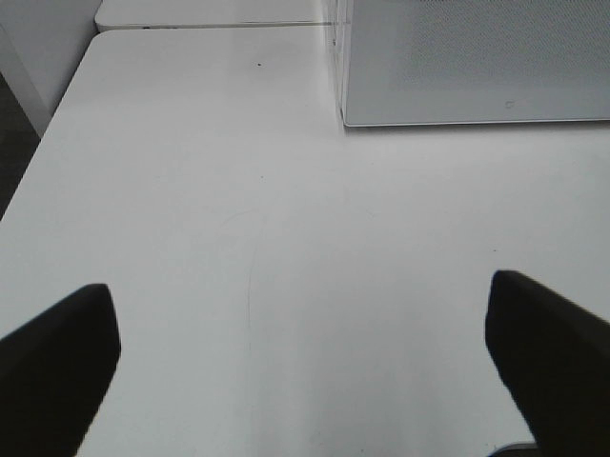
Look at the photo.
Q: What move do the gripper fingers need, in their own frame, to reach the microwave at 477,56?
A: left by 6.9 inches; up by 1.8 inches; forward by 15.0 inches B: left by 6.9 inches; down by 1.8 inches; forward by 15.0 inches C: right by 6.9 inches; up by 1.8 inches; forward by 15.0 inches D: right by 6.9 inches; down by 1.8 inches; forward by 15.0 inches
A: C
